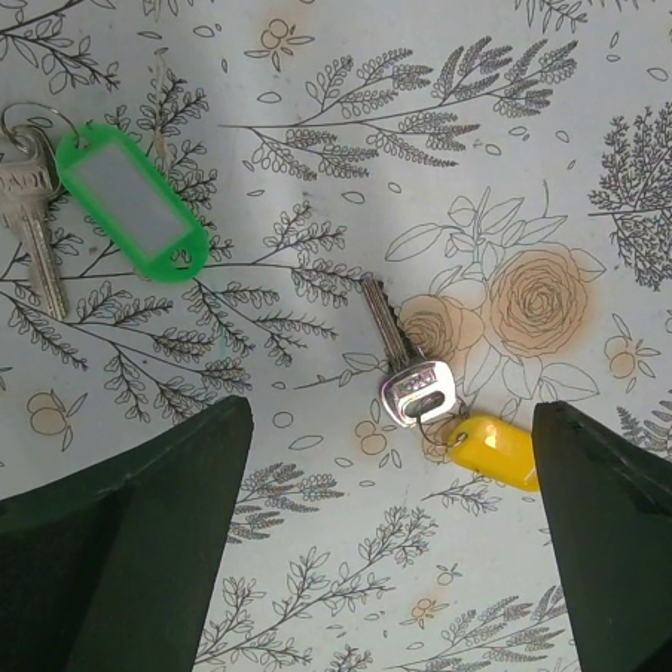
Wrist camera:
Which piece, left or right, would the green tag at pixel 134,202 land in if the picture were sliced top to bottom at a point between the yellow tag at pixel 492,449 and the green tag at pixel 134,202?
Left
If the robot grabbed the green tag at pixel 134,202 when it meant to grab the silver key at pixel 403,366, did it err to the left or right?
Left
